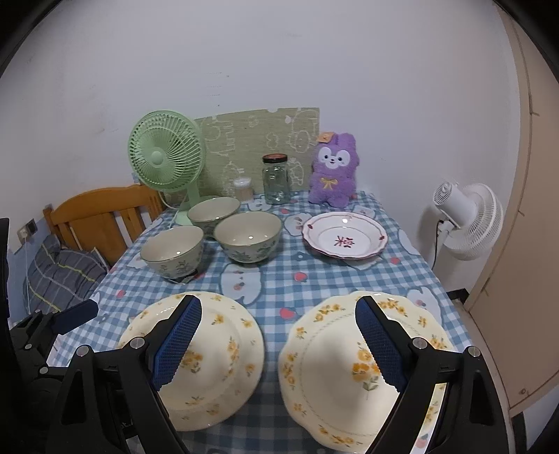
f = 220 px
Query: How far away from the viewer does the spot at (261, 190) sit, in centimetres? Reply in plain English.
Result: Maybe 70.3 centimeters.
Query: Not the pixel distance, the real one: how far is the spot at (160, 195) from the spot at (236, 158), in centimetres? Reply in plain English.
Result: 30.9 centimeters or so.
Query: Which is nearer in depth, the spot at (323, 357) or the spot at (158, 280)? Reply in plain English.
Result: Closer: the spot at (323, 357)
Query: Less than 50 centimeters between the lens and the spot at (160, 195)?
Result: No.
